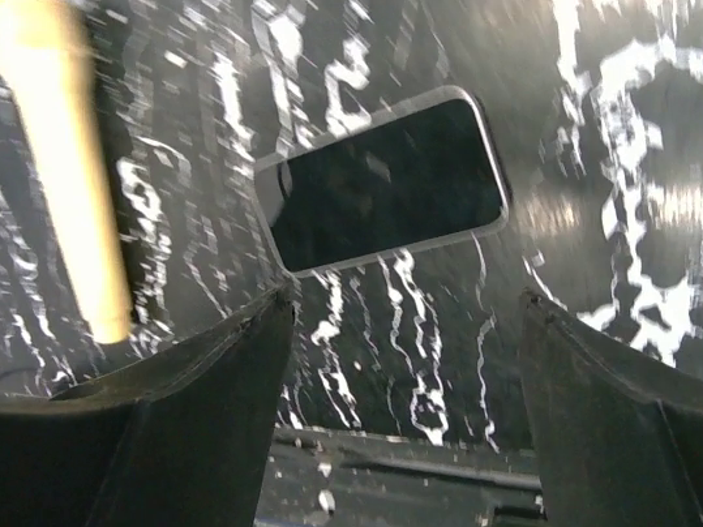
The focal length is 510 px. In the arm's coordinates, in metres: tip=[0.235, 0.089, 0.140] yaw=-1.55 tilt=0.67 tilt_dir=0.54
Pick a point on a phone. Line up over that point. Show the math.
Phone: at (414, 180)
Going straight down, the gripper lands at: (492, 208)
Error right in the picture ≈ -0.043 m
Error up in the picture ≈ 0.011 m
Picture right, in the arm's axes = (cos(yaw), sin(yaw)) = (cos(-1.55), sin(-1.55)) = (0.021, -1.000)
Picture up, in the arm's axes = (-sin(yaw), cos(yaw)) = (1.000, 0.021)
Move = error right · picture right + error up · picture up = -0.043 · (0.021, -1.000) + 0.011 · (1.000, 0.021) = (0.010, 0.043) m
Goal = tip + move = (0.235, 0.089) + (0.010, 0.043) = (0.245, 0.132) m
Distance to move = √(0.010² + 0.043²) = 0.044 m
Lined up already (within 0.02 m)? 0.044 ≥ 0.02, so no
